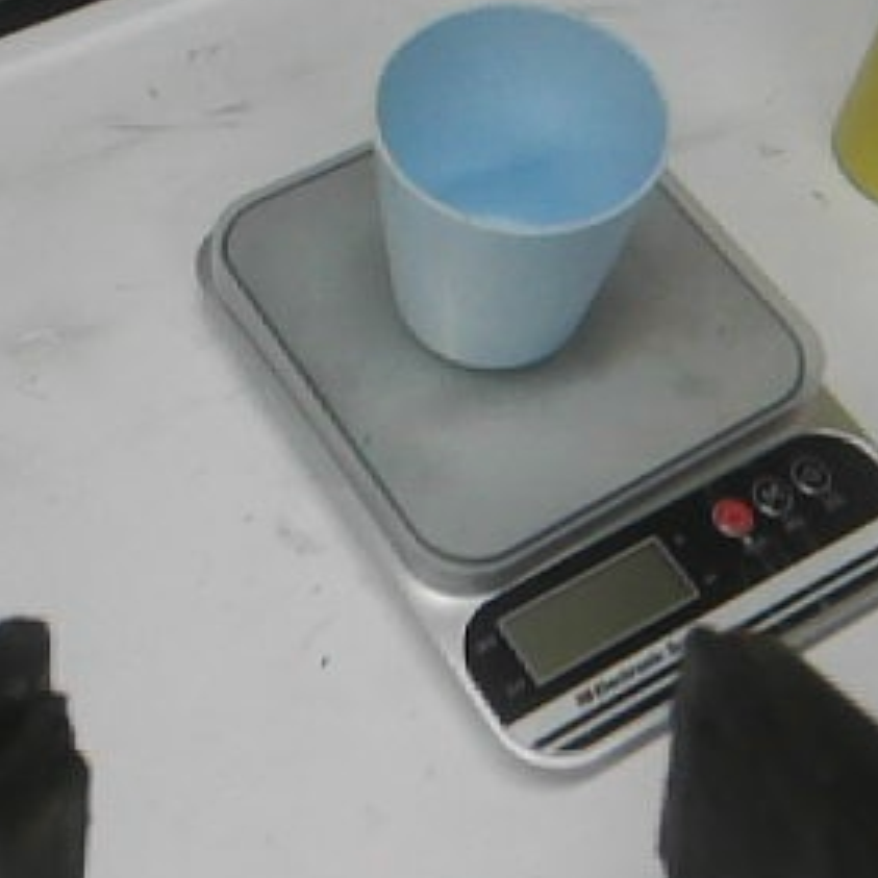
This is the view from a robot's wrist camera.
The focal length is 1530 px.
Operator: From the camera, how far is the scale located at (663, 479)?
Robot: Approximately 16.8 inches.
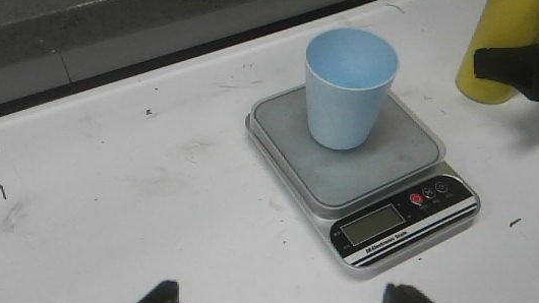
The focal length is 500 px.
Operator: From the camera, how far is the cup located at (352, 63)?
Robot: Approximately 17.1 inches.
